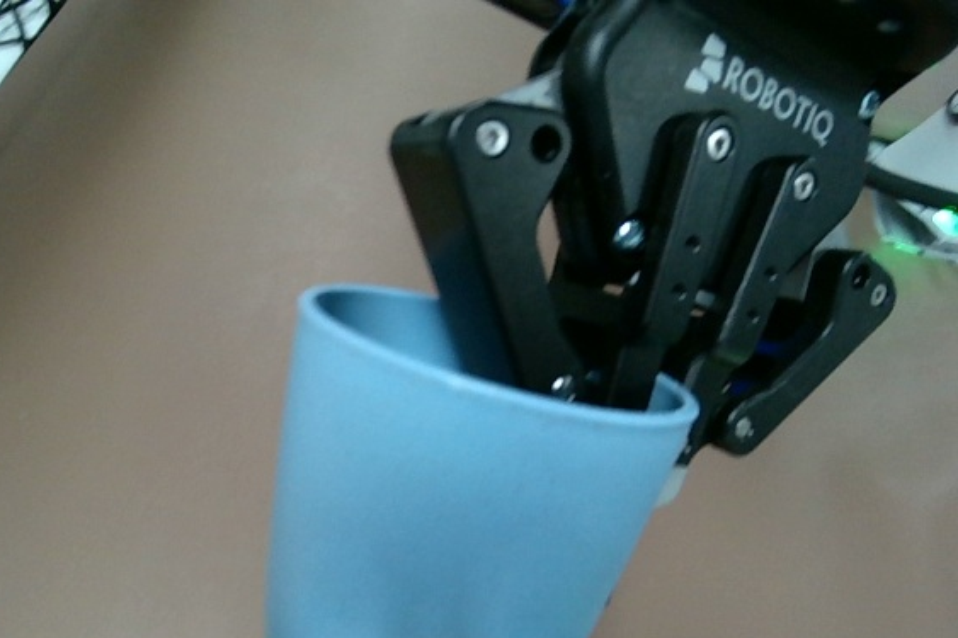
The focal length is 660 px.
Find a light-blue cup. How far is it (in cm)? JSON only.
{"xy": [460, 514], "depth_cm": 12.1}
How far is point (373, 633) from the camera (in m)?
0.14
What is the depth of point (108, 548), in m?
0.42
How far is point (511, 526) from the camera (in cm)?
12.2
